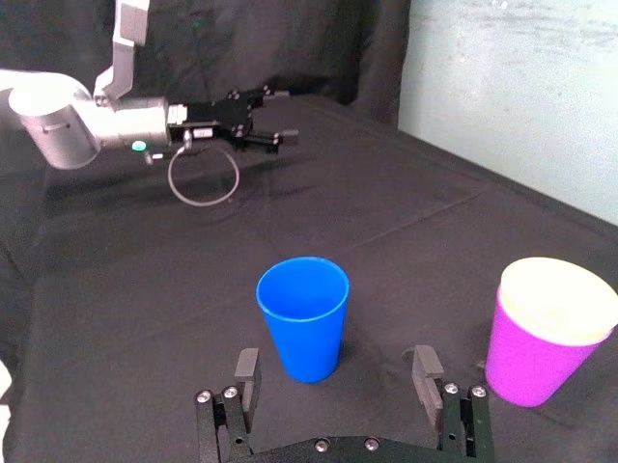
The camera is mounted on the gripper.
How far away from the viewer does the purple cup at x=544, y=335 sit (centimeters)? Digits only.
21.6

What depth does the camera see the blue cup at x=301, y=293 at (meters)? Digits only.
0.303

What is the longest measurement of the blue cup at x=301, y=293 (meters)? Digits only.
0.093

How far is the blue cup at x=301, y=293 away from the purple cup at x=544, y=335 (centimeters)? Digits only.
16.6

